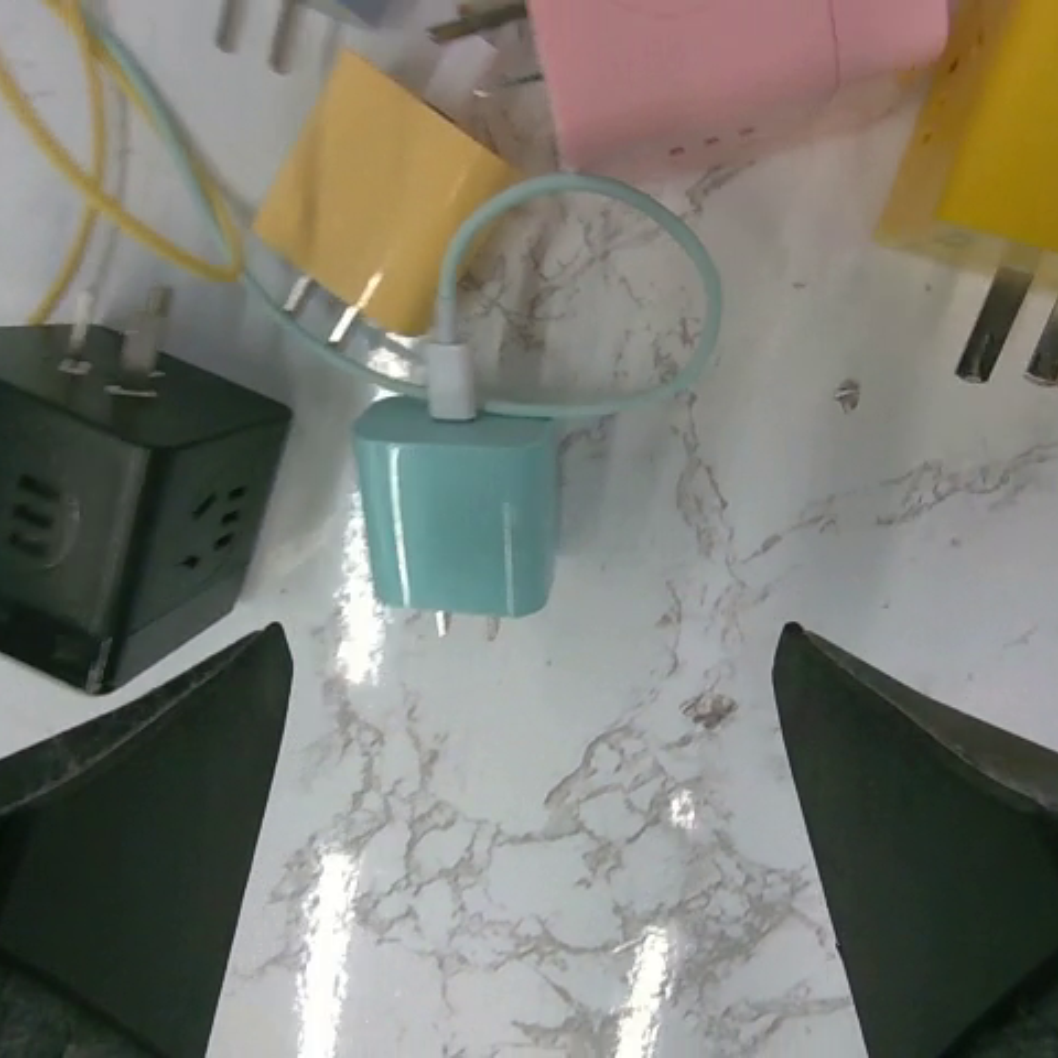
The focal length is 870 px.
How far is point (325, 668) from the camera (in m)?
0.235
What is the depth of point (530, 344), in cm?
20.3
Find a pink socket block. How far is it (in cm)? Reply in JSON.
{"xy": [660, 87], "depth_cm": 13.0}
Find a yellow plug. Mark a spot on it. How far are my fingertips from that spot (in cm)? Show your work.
Where the fingertips would meet: pixel (528, 651), depth ≈ 14.9 cm
Yellow plug: pixel (380, 181), depth ≈ 17.2 cm
Forward = object depth - fingertip depth = 17.2 - 14.9 = 2.3 cm
Right of the fingertips ≈ -3.0 cm
Down from the fingertips ≈ -9.1 cm
Distance = √(forward² + right² + down²) = √(2.3² + (-3.0)² + (-9.1)²) = 9.9 cm
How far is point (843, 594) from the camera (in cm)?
20.5
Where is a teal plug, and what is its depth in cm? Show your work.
Pixel: (459, 494)
Edge pixels: (363, 499), (558, 515)
Apparent size = √((558 - 363)² + (515 - 499)²) = 196 px
Physical size ≈ 4.2 cm
Distance = focal length × physical size / apparent size = 870 × 4.2 / 196 = 18.6 cm
